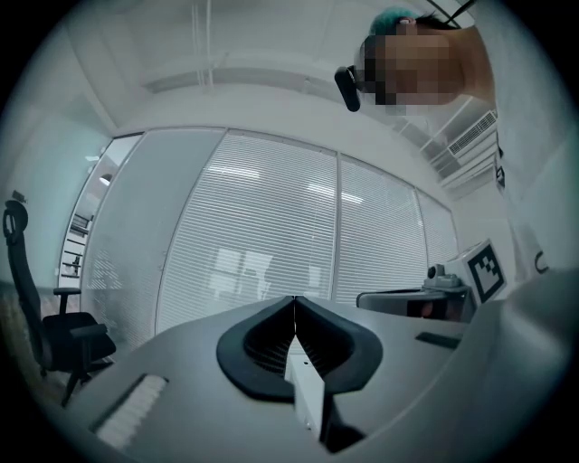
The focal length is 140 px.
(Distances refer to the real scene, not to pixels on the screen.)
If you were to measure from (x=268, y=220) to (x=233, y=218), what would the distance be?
0.228m

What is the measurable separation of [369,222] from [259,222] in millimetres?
869

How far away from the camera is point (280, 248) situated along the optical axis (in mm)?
855

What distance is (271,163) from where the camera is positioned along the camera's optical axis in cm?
104.0

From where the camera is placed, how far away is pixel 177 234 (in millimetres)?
752

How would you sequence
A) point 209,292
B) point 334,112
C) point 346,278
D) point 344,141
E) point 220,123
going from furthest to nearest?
point 334,112 → point 344,141 → point 220,123 → point 346,278 → point 209,292

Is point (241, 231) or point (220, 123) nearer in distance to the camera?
point (241, 231)

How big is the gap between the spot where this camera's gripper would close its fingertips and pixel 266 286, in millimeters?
736

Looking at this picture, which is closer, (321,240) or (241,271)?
(241,271)

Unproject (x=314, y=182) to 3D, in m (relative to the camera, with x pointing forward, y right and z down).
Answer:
(1.052, 0.189, -0.386)

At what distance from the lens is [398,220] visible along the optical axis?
1110 millimetres

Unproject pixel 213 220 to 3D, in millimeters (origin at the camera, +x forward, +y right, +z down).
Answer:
(827, -512, -66)

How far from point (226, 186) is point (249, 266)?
589 mm

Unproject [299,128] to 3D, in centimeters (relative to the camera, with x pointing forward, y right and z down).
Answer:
(120.9, 9.4, -104.1)

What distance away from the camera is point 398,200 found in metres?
1.192

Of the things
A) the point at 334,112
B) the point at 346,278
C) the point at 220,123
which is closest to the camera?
the point at 346,278

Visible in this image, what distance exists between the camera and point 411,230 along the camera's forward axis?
1112 mm

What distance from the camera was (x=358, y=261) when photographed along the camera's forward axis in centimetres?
91.3

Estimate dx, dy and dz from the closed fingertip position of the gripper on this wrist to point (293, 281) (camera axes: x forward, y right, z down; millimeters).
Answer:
(698, 9, 265)

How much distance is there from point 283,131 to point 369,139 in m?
1.099

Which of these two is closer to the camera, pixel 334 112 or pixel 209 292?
pixel 209 292

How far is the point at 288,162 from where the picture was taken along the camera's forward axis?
3.510 ft

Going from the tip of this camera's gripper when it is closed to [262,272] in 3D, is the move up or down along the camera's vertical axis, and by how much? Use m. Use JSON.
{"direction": "down", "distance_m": 0.203}

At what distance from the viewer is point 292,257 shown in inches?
33.53

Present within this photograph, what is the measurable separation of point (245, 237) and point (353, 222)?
0.792m

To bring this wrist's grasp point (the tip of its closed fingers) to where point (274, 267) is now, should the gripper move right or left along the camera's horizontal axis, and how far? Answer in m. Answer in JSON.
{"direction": "left", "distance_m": 0.107}

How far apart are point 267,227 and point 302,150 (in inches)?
31.57
